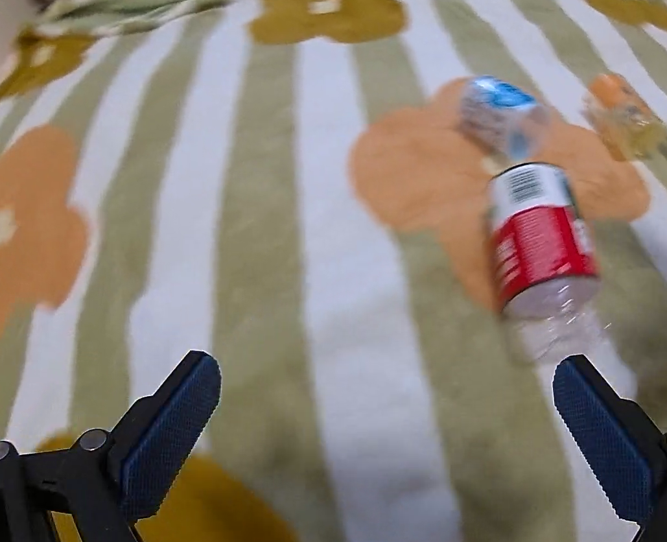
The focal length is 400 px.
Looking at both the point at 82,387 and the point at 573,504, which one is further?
the point at 82,387

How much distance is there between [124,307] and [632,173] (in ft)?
1.579

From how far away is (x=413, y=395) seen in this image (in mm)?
239

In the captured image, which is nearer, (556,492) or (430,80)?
(556,492)

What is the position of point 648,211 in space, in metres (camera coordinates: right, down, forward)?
(0.291, -0.055, 0.286)

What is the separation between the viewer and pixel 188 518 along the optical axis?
20.0cm

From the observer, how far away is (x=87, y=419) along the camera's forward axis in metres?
0.249

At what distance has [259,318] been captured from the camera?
28.1cm

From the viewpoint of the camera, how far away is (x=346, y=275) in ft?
0.961

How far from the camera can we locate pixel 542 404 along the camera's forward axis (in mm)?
221

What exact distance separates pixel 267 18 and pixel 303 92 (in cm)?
22.7

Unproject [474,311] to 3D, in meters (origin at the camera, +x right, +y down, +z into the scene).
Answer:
(0.096, 0.028, 0.263)

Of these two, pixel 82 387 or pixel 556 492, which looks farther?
pixel 82 387

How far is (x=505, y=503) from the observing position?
0.634 feet

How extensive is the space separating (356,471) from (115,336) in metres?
0.210

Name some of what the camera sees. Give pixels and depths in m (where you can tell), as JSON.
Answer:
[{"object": "orange label", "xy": [621, 112]}, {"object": "striped flower-print blanket", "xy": [272, 209], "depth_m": 0.338}, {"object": "blue label", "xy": [507, 95], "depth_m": 0.308}]

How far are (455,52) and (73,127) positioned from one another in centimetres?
52.2

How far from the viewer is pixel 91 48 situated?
1.810ft
